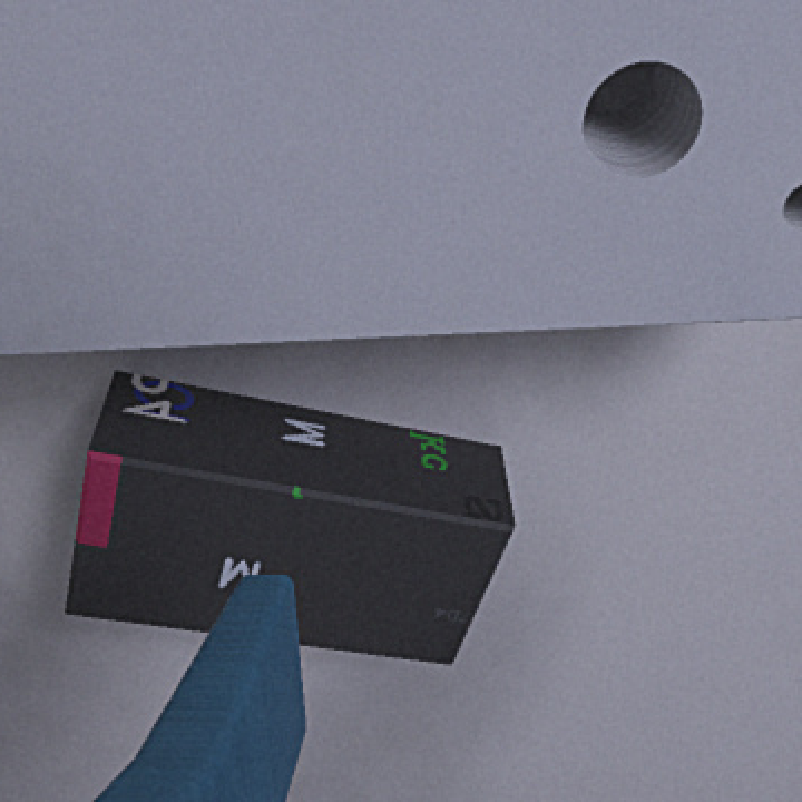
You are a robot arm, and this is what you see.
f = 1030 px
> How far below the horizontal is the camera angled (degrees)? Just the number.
54
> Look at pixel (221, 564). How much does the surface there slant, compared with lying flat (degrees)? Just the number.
0
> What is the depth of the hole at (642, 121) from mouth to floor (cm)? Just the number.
1.9
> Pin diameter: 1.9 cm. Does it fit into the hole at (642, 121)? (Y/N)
N
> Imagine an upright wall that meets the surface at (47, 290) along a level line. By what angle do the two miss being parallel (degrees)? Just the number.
90
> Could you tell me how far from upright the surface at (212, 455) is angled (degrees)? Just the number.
0
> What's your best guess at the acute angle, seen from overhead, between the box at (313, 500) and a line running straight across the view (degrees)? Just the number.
16
